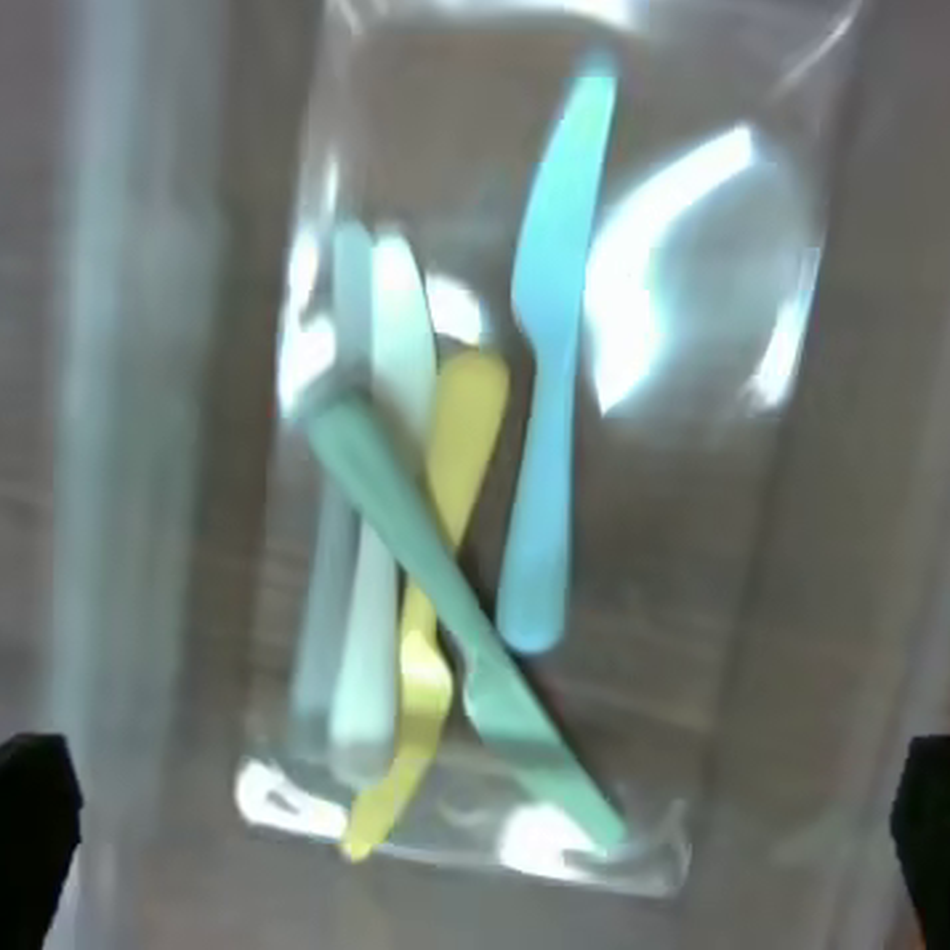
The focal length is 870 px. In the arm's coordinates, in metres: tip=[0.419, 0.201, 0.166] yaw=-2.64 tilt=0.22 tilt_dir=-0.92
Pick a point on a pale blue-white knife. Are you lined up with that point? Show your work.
Pale blue-white knife: at (552, 246)
Spot straight below the gripper: (493, 459)
Gap right in the image: about 0.017 m
Gap up in the image: about 0.065 m
Image right, in the arm's axes = (cos(yaw), sin(yaw)) = (cos(-2.64), sin(-2.64)) = (-0.877, -0.481)
Image up, in the arm's axes = (-sin(yaw), cos(yaw)) = (0.481, -0.877)
Move = gap right * image right + gap up * image up = 0.017 * (-0.877, -0.481) + 0.065 * (0.481, -0.877) = (0.016, -0.065) m
Target = tip + move = (0.419, 0.201) + (0.016, -0.065) = (0.435, 0.136) m
Distance to move = sqrt(0.016^2 + (-0.065)^2) = 0.067 m
Lined up (within 0.02 m)? 0.067 >= 0.02, so no
